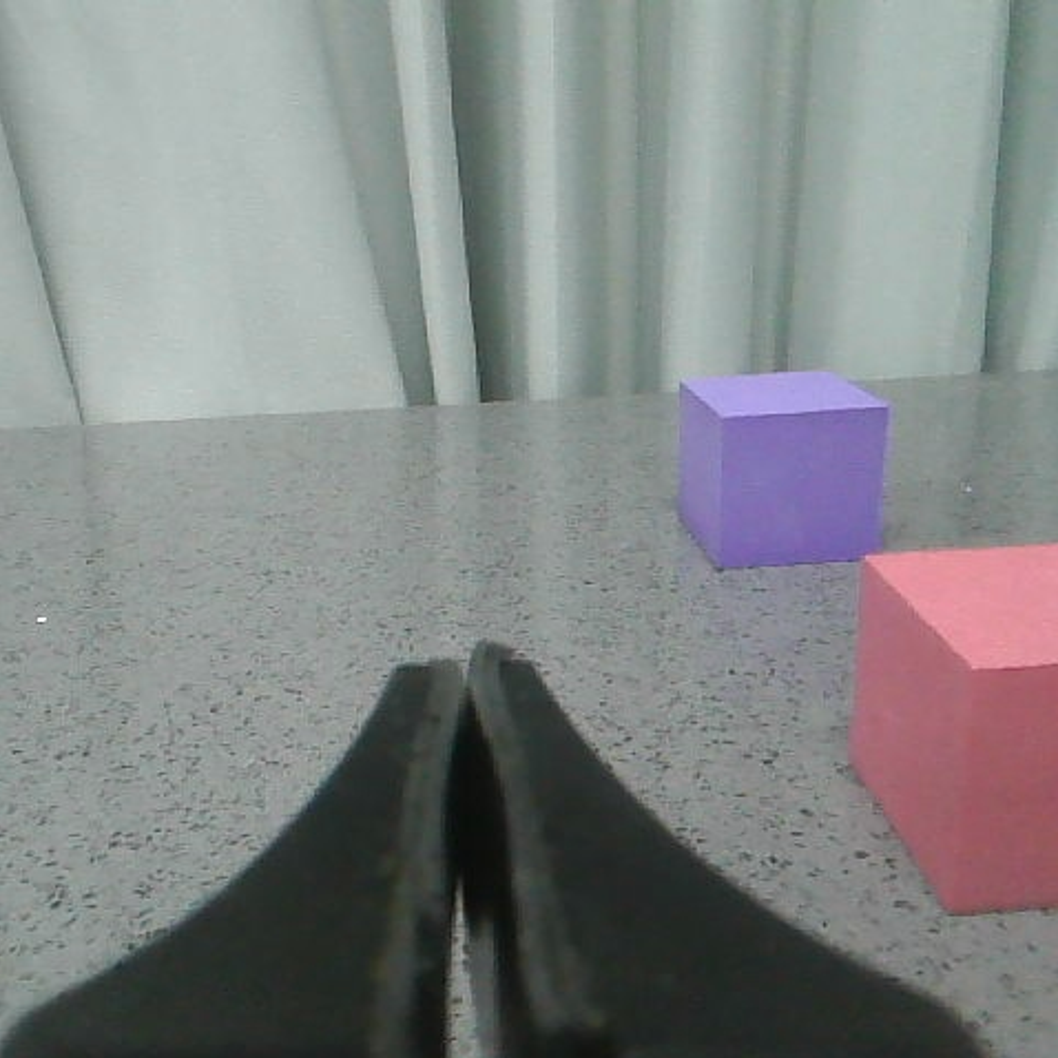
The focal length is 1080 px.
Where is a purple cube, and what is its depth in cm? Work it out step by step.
Location: (784, 465)
Opposite edges: (678, 470), (884, 470)
Size in pixels = 884 - 678 = 206 px
Real size ≈ 8.1 cm
Depth = focal length · real size / size in pixels = 1080 · 8.1 / 206 = 42.5 cm
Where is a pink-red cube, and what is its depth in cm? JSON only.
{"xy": [1023, 718], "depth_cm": 21.7}
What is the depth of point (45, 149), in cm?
61.1
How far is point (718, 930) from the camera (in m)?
0.07
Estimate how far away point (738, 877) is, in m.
0.25
